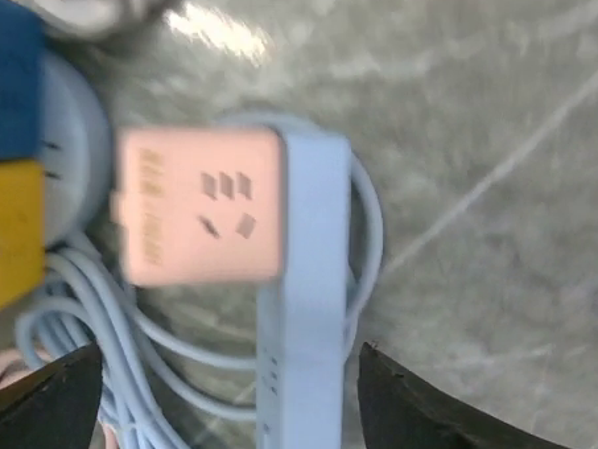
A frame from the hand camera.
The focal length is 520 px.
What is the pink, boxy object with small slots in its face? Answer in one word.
Plug
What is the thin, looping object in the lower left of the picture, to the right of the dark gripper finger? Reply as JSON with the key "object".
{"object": "cable"}
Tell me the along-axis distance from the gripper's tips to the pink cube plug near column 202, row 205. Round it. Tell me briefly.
6 centimetres.
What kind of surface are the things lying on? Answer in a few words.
A grey marbled surface
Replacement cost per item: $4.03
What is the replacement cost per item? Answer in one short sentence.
The replacement cost is $4.03 per item.
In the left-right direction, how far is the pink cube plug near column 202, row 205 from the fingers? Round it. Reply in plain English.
Roughly 1 centimetre to the left for the pink cube plug near column 202, row 205.
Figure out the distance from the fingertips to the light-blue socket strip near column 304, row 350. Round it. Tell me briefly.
roughly 6 centimetres
